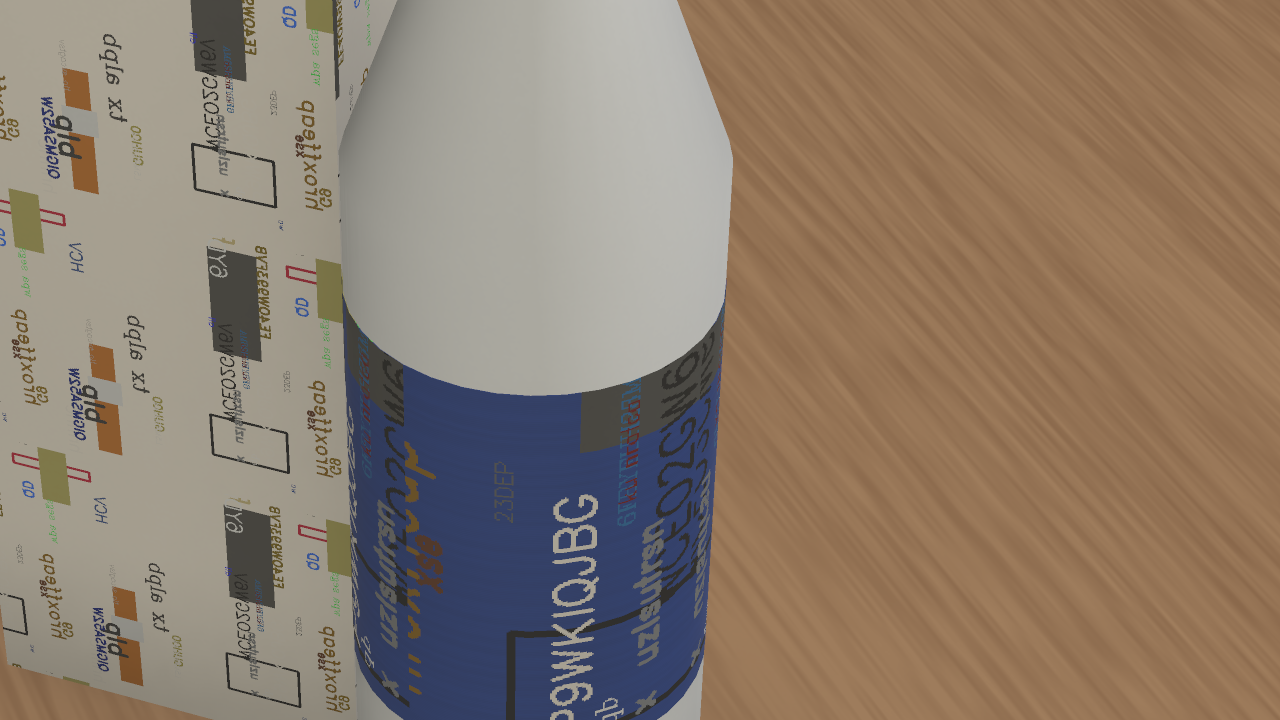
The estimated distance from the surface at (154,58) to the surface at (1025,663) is 210 millimeters.
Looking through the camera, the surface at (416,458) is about 478 millimeters away.
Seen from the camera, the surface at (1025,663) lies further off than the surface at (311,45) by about 117 millimeters.
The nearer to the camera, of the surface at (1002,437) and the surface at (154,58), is the surface at (154,58).
